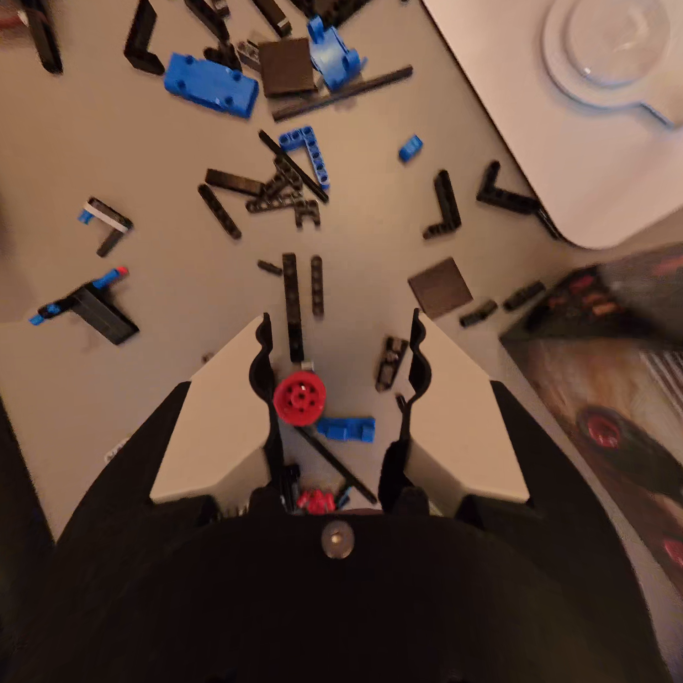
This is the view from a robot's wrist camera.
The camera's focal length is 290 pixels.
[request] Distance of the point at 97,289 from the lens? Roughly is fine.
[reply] Around 18 centimetres.
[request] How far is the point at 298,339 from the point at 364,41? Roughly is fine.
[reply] Around 20 centimetres.
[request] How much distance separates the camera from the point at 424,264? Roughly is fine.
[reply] Around 19 centimetres.
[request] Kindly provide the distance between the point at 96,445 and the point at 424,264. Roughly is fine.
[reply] Around 25 centimetres.
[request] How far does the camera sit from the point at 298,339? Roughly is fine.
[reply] Around 19 centimetres.
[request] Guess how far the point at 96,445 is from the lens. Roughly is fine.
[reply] Around 19 centimetres.
